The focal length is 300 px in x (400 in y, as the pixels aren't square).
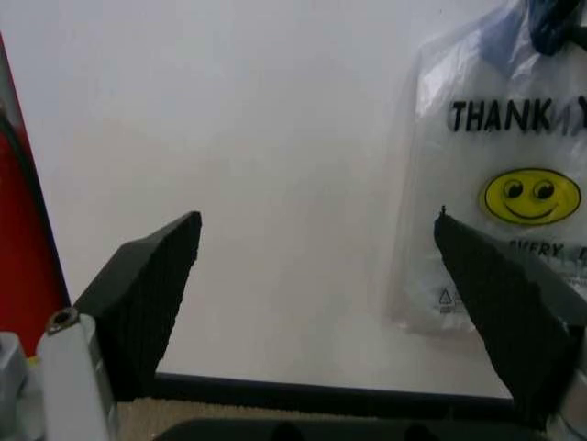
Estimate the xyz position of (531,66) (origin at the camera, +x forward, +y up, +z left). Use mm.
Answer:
(381, 150, -308)

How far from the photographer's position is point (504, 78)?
0.391m

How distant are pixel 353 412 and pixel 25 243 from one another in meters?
0.675

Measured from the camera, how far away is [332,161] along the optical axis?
0.469 metres

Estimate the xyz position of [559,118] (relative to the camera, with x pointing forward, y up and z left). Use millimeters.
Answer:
(384, 100, -346)

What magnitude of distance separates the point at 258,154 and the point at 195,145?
4.02 inches

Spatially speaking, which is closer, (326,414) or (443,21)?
(443,21)

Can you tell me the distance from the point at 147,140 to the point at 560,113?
59.1 centimetres

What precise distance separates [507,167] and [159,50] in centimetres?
52.0

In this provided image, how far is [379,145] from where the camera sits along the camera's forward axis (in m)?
0.457

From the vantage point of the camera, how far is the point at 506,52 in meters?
0.383

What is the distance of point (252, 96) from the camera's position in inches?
17.74

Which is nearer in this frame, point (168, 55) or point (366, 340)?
point (168, 55)

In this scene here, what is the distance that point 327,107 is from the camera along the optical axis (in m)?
0.447

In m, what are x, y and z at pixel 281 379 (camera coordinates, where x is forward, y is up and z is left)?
(0.601, -0.239, 0.023)

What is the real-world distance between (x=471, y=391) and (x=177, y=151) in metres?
0.637

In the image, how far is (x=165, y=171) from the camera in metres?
0.495

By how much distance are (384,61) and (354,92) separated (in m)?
0.052

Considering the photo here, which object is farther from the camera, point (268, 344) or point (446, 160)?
point (268, 344)

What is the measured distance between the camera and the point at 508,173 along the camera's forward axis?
1.366 feet

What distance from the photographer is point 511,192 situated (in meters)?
0.419
